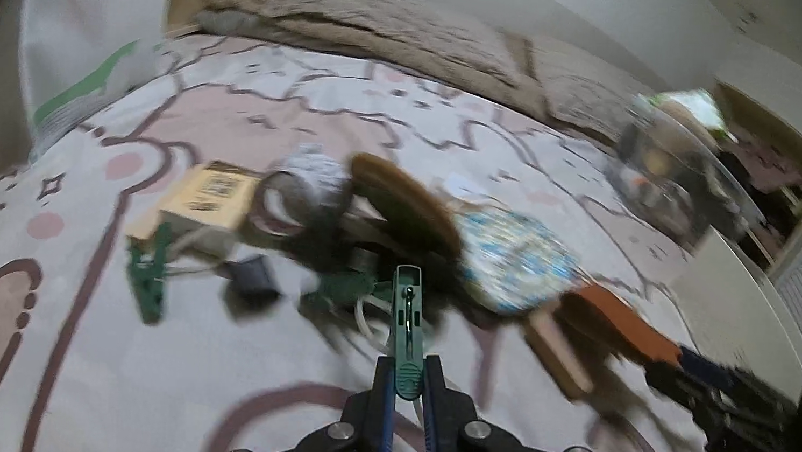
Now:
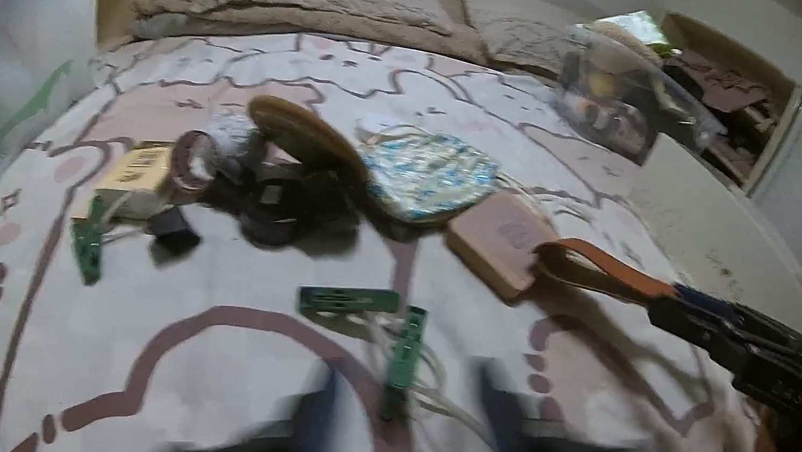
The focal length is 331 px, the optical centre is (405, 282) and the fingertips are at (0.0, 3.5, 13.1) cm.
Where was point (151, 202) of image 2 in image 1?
[225, 239]
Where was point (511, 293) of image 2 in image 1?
[576, 393]
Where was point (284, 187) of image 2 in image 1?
[376, 255]
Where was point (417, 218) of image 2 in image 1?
[506, 312]
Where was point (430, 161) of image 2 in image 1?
[514, 245]
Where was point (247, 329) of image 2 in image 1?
[337, 410]
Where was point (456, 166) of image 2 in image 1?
[538, 253]
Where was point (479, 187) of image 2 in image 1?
[558, 280]
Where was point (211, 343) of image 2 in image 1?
[299, 421]
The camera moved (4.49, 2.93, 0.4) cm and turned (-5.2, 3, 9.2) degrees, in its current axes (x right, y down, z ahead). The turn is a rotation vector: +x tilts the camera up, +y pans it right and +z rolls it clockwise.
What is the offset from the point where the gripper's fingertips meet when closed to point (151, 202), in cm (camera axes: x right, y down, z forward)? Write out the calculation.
Match in image 1: (225, 239)
Lens distortion: too large to triangulate
Depth ≈ 16.1 cm
Right of the camera ≈ -16.2 cm
Down from the camera ≈ -5.1 cm
Offset = (right, down, depth) - fingertips = (-16.2, -5.1, 16.1) - (0.0, 3.5, 13.1) = (-16.2, -8.6, 3.0) cm
Between the fingers? no
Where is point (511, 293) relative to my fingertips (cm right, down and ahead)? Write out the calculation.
Match in image 1: (576, 393)
Lens distortion: too large to triangulate
Depth ≈ 18.9 cm
Right of the camera ≈ 6.3 cm
Down from the camera ≈ 0.6 cm
Offset = (right, down, depth) - fingertips = (6.3, 0.6, 18.9) - (0.0, 3.5, 13.1) = (6.3, -2.9, 5.8) cm
Between the fingers? no
